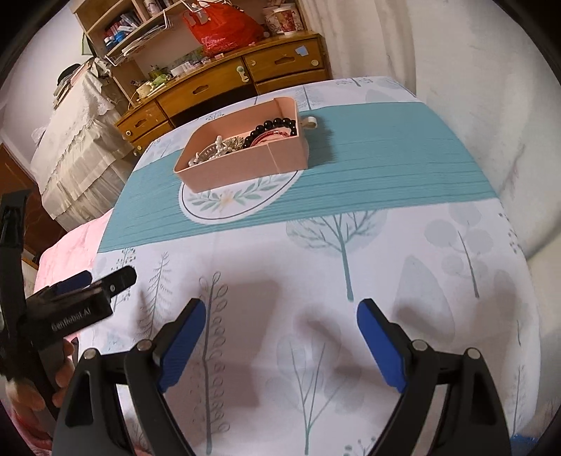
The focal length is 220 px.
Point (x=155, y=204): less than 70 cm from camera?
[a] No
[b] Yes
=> b
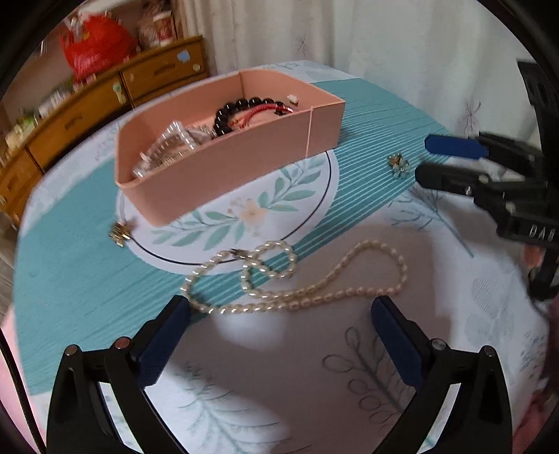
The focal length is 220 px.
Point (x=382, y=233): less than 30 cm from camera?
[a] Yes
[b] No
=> a
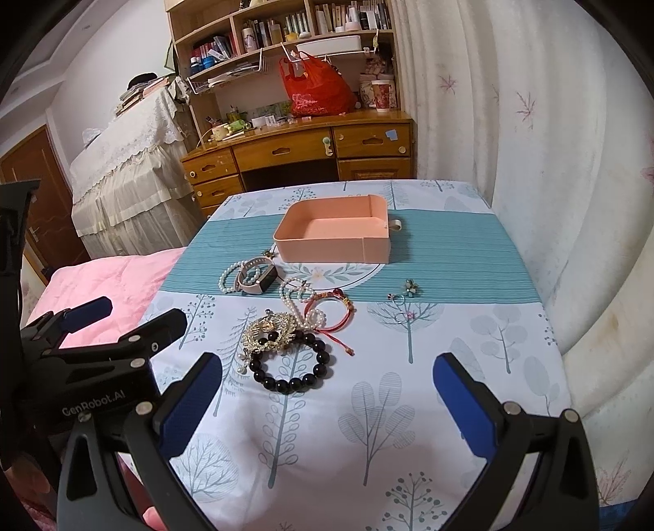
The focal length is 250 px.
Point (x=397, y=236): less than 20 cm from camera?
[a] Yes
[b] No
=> b
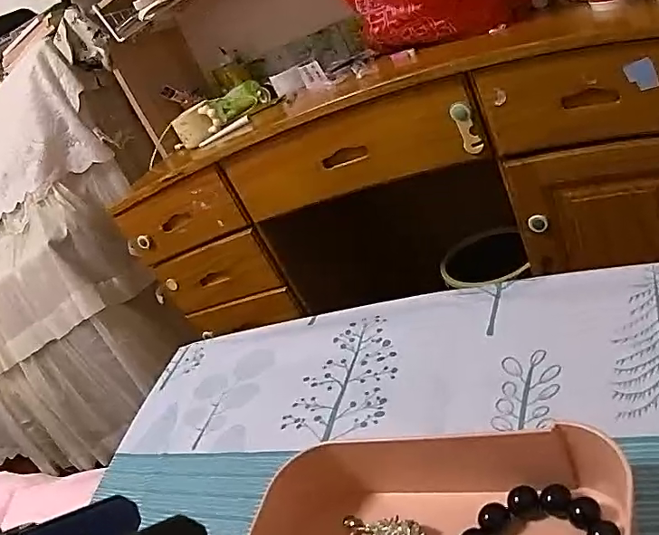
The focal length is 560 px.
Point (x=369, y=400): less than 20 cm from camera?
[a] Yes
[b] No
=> b
